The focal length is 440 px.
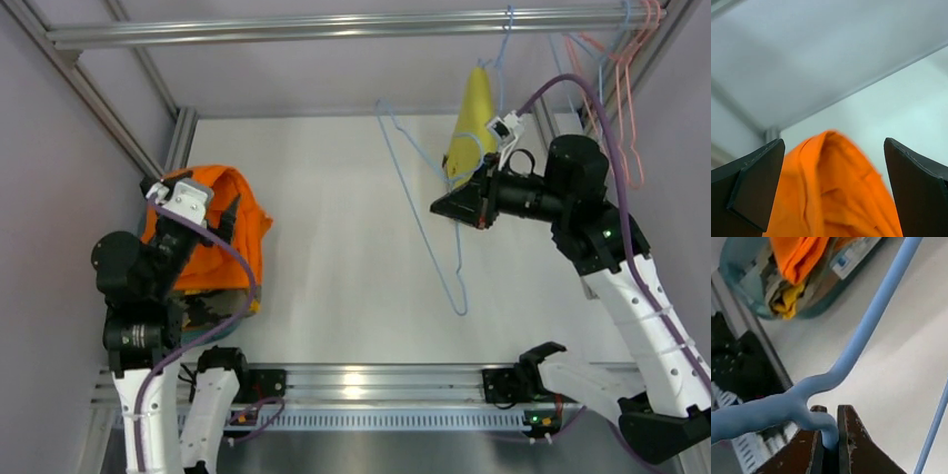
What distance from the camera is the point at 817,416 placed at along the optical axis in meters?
0.128

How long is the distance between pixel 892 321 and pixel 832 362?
0.105 metres

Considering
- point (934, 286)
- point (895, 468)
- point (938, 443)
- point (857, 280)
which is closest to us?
point (895, 468)

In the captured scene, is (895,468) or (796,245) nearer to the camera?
(895,468)

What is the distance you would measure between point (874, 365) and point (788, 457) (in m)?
0.497

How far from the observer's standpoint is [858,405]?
57.9 cm

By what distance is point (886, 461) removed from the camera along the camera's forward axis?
0.311 feet

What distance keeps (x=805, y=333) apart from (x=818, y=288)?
9.2 centimetres

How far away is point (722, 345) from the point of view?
0.581 metres

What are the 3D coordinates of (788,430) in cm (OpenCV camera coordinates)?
(-5.9, 10.8, 63.5)

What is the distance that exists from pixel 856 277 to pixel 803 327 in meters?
0.113

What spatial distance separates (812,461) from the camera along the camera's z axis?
0.095 meters

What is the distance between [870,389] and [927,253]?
8.22 inches

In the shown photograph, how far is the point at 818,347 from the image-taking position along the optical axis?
0.659 metres

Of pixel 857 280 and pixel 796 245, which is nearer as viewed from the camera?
pixel 796 245

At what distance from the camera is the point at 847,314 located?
0.649 m

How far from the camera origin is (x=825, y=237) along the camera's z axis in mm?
500

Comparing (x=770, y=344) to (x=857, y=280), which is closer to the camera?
(x=857, y=280)

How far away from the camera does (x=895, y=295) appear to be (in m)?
0.611

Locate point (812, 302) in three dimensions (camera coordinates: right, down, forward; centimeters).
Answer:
(-2.4, -7.7, 63.4)

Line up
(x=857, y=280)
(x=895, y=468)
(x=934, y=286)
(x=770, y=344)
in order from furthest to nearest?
(x=770, y=344) > (x=857, y=280) > (x=934, y=286) > (x=895, y=468)

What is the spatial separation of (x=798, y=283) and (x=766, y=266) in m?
0.188

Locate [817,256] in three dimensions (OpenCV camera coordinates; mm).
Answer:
(-14, -116, 512)
